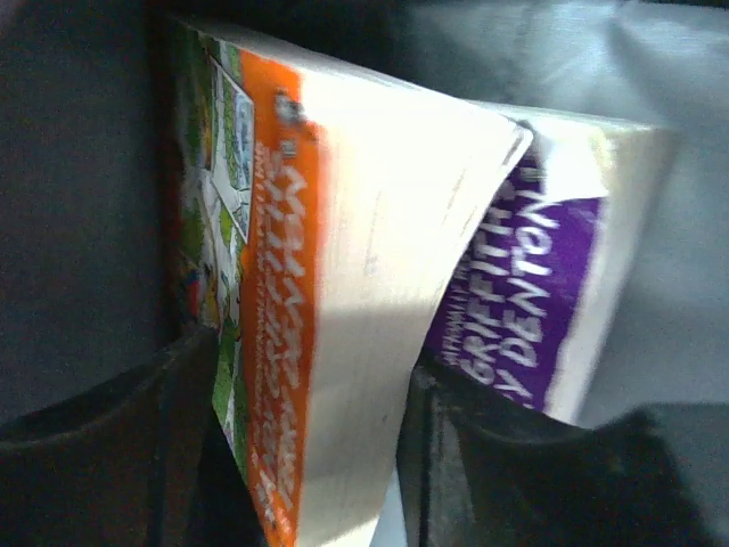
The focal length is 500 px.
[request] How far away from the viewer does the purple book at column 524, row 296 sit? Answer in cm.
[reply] 14 centimeters
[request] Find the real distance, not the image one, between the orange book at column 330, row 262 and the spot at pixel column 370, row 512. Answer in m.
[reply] 0.08 meters
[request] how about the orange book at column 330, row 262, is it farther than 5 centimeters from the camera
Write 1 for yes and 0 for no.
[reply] 1
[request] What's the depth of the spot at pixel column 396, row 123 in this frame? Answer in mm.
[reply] 85 millimeters
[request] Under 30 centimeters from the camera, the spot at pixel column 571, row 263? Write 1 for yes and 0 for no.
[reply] 1
